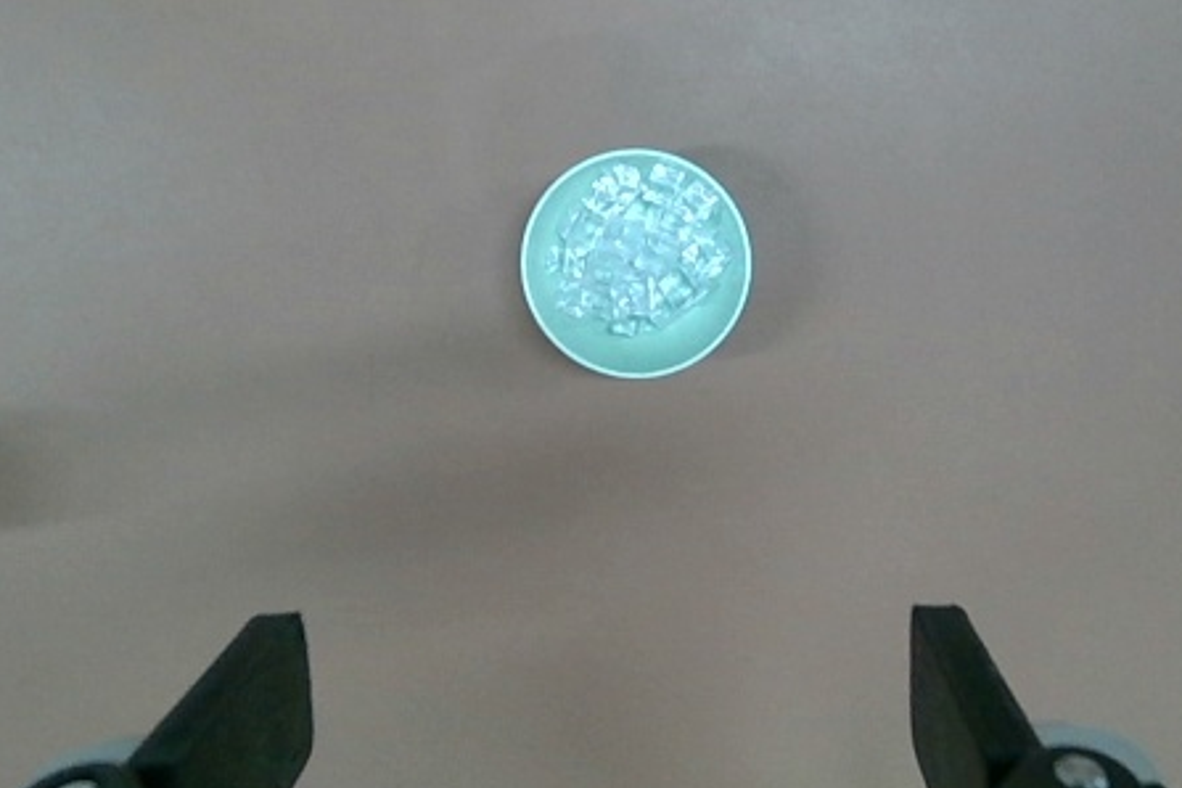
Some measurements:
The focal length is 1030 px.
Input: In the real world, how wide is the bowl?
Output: roughly 5.4 in
